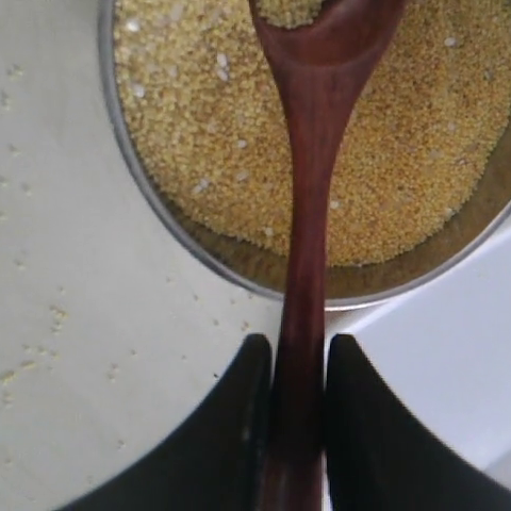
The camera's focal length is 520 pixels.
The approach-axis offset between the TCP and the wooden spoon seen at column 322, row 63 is 2.1 cm.
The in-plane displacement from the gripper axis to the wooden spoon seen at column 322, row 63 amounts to 0.5 cm right and 6.6 cm up.
